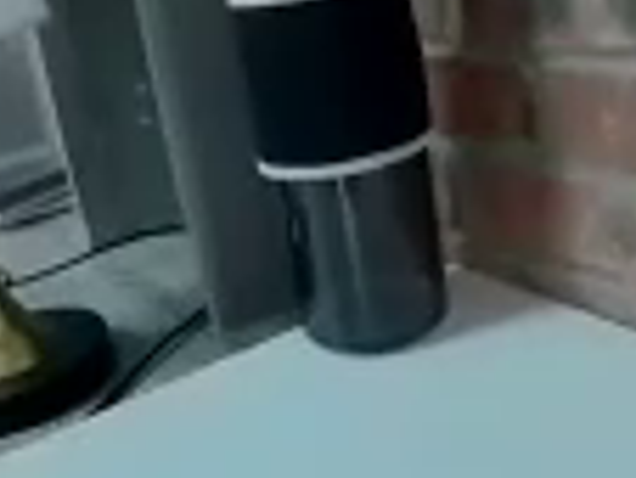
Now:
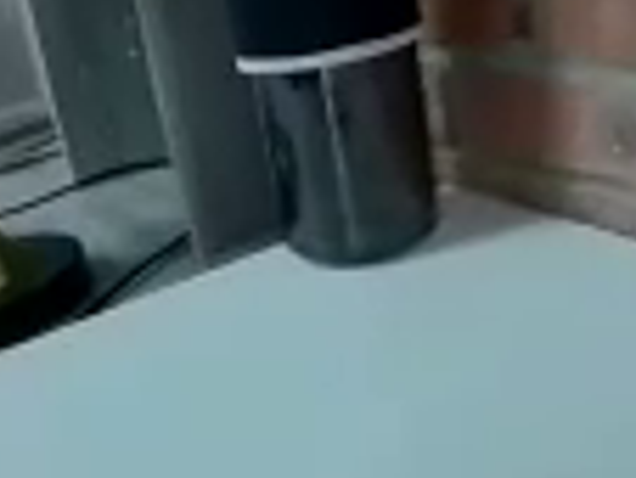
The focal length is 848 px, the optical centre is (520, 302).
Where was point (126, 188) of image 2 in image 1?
[142, 253]
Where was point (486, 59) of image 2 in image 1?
[492, 151]
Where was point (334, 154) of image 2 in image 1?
[347, 239]
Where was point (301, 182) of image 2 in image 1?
[315, 263]
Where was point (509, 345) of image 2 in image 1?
[516, 443]
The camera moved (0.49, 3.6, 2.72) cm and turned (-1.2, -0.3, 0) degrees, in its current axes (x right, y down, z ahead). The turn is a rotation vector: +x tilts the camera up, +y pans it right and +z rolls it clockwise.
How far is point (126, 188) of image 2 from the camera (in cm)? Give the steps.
Same point in image 1: (142, 253)
Lens distortion: too large to triangulate
Estimated depth ~ 63.4 cm
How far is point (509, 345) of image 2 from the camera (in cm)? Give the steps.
Same point in image 1: (516, 443)
Lens distortion: small
Corrected for the turn = (516, 443) rotated by (1.2, 0.3, 0) degrees = (520, 425)
Disparity in y = 425 - 345 = 80 px
Pixels from centre = 425 - 302 = 123 px
Depth = (focal length * move down - pixels from centre * move ahead) / disparity = (848 * 3.6 - 123 * 2.72) / 80 = (3052.8 - 334.56) / 80 = 2718.24 / 80 = 34.0 cm
